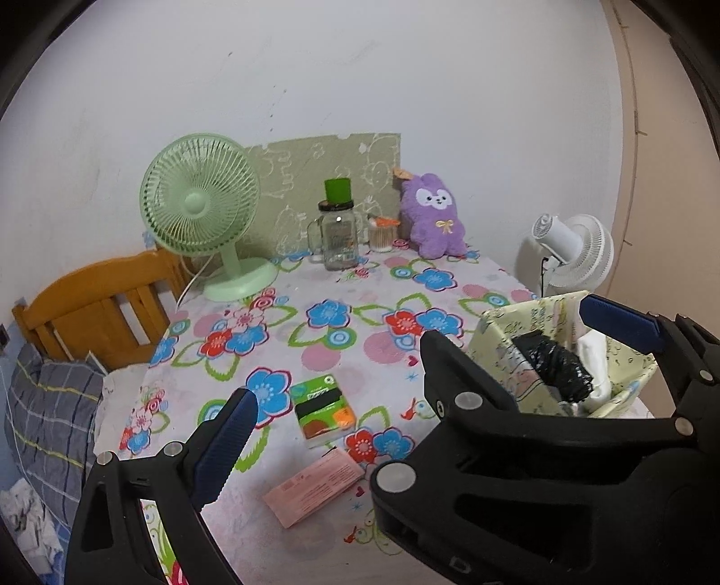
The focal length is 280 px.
1. Seen from the camera, which is farther off, point (320, 468) or point (229, 297)? Answer in a sentence.
The farther one is point (229, 297).
2. What distance is point (177, 277) from the camera at? (in centimeters) Answer in a sentence.
It's roughly 57.8 cm from the lens.
3. Check whether the distance from the camera to point (499, 191) is below 40 cm.
No.
4. need distance point (441, 90) to point (363, 333)
(in centimeters) Answer in a sentence.
It's about 63.1 cm.
